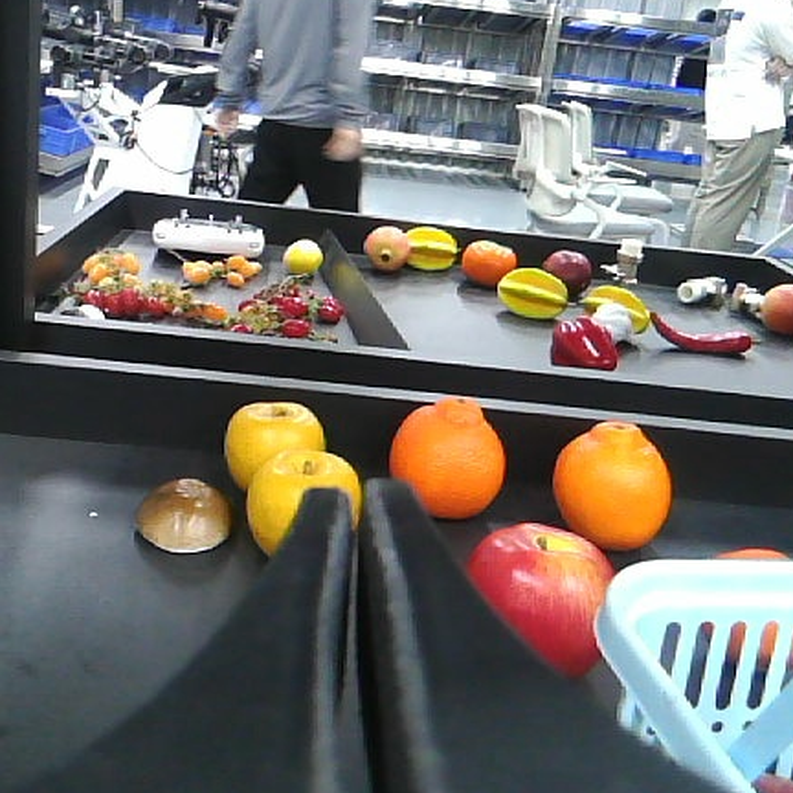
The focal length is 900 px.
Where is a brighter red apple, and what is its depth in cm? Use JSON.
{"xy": [788, 305], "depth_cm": 130.5}
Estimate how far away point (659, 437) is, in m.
0.791
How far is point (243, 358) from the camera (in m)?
0.868
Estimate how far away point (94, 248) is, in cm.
127.8
